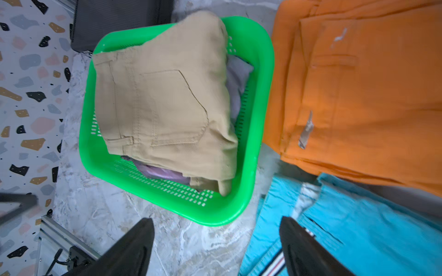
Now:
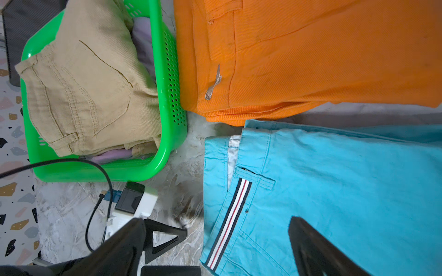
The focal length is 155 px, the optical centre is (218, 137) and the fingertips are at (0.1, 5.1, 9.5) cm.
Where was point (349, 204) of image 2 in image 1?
out of view
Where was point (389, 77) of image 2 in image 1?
out of view
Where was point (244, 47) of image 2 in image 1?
[347, 105]
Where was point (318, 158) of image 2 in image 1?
[400, 241]
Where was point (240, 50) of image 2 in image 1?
[341, 106]
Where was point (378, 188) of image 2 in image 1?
out of view
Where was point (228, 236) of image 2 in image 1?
out of view
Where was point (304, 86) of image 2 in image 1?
[413, 173]
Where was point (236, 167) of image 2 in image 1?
[304, 216]
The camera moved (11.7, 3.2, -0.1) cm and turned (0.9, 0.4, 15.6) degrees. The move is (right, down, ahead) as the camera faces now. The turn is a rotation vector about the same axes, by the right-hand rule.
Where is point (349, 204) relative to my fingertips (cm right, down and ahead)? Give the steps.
Match in image 1: out of view, so can't triangulate
Estimated depth ≈ 17.2 cm
Right of the camera ≈ 14.7 cm
Down from the camera ≈ 7.0 cm
Offset = (right, down, depth) − fingertips = (14.7, 7.0, 17.2) − (0.1, 5.1, 9.5) = (14.6, 1.9, 7.7) cm
If I closed now, would that point be between the fingertips? no
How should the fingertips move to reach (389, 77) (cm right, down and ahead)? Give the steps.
Match in image 1: out of view, so can't triangulate
Estimated depth ≈ 14.9 cm
Right of the camera ≈ 16.6 cm
Down from the camera ≈ -5.4 cm
Offset = (right, down, depth) − fingertips = (16.6, -5.4, 14.9) − (0.1, 5.1, 9.5) = (16.5, -10.5, 5.4) cm
If I closed now, would that point be between the fingertips? no
